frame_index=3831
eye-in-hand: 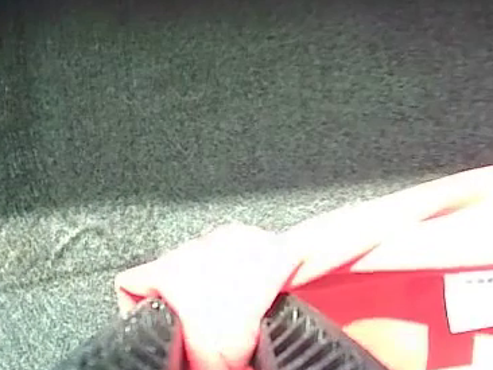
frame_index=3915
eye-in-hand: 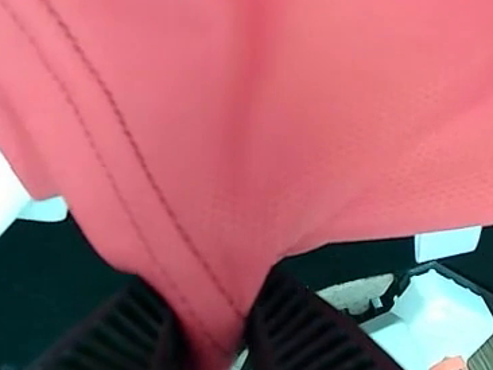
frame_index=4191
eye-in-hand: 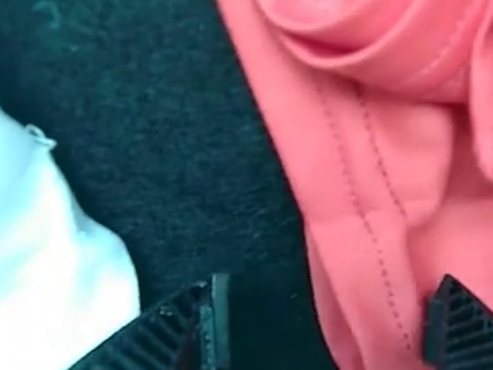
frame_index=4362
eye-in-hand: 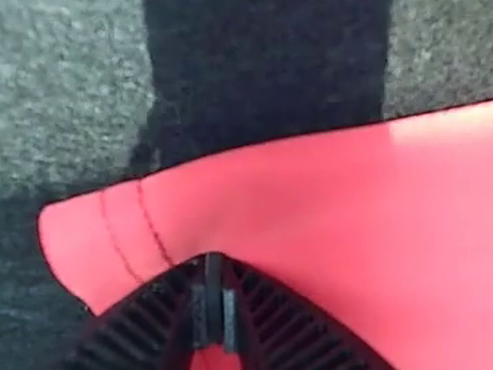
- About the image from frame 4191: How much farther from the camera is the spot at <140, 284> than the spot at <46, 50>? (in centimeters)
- The difference in camera distance, the spot at <140, 284> minus the spot at <46, 50>, is 2 centimetres.
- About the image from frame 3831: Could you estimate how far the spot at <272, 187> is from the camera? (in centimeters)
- The distance between the lens and the spot at <272, 187> is 20 centimetres.
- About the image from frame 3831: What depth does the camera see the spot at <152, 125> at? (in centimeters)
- The picture puts the spot at <152, 125> at a depth of 21 centimetres.
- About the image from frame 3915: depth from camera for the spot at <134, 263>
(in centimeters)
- The spot at <134, 263> appears at a camera distance of 12 centimetres.
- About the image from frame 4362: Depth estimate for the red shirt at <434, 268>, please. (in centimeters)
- From where the picture was taken, the red shirt at <434, 268> is about 13 centimetres away.
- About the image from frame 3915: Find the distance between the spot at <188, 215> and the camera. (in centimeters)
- The camera depth at the spot at <188, 215> is 12 centimetres.
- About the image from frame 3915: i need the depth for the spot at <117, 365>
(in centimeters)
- Looking through the camera, the spot at <117, 365> is about 10 centimetres away.
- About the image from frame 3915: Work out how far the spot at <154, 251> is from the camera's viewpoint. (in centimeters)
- The camera sees the spot at <154, 251> at a depth of 12 centimetres.
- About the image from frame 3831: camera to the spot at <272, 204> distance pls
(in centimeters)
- In camera coordinates, the spot at <272, 204> has a depth of 20 centimetres.
